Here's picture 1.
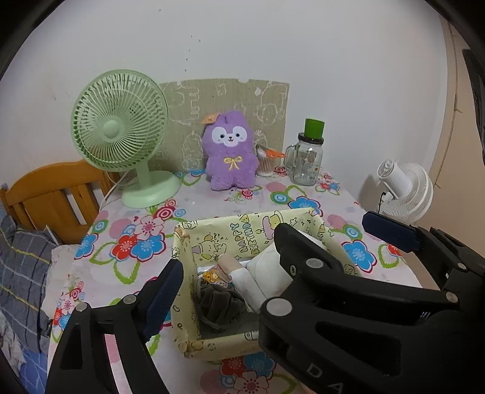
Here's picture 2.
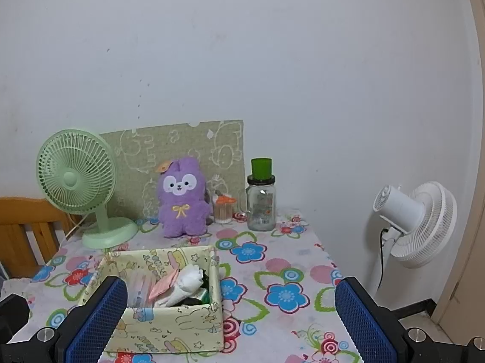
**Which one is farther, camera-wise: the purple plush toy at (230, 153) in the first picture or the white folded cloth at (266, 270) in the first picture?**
The purple plush toy is more distant.

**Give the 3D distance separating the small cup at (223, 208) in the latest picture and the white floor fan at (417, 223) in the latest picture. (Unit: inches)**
I'd say 23.3 inches.

